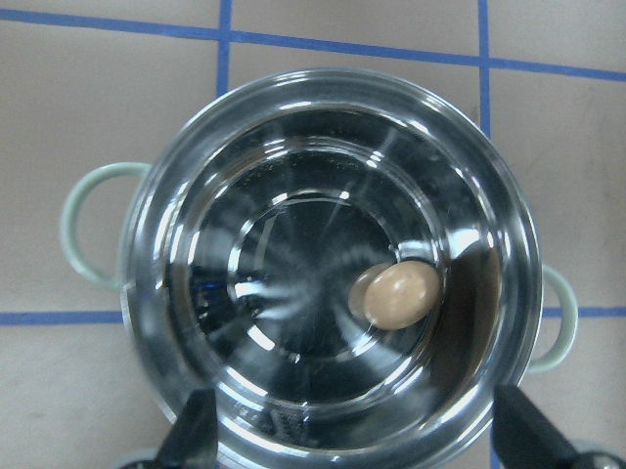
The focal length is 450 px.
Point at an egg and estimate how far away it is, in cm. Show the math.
Pixel: (401, 295)
Edge pixels: (364, 313), (438, 276)
Apparent size = √((438 − 364)² + (313 − 276)²) = 83 px
Physical size ≈ 6.0 cm
Distance from the camera = focal length × physical size ÷ apparent size = 450 × 6.0 ÷ 83 = 32.5 cm
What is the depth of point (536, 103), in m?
0.434
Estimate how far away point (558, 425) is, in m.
0.411
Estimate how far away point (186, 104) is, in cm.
37.2
